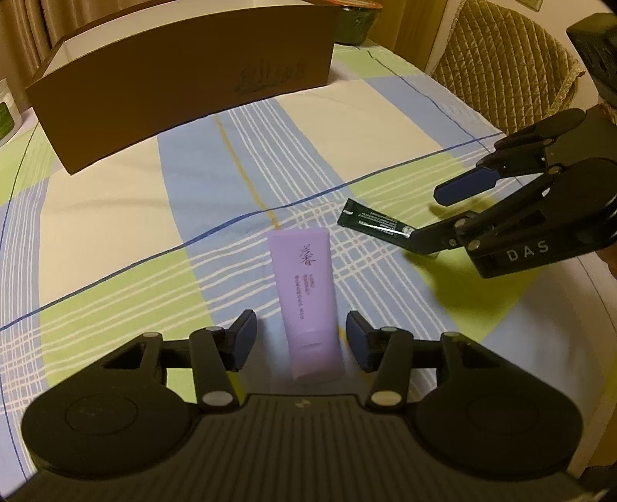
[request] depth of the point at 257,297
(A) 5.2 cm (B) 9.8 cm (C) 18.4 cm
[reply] C
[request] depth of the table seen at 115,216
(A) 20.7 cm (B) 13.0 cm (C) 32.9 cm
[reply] A
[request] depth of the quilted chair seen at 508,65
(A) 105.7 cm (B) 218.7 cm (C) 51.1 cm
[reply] C
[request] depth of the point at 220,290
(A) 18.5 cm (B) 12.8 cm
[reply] A
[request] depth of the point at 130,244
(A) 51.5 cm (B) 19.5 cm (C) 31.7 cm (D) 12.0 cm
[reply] B
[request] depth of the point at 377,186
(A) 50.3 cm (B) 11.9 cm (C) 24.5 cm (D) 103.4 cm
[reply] C
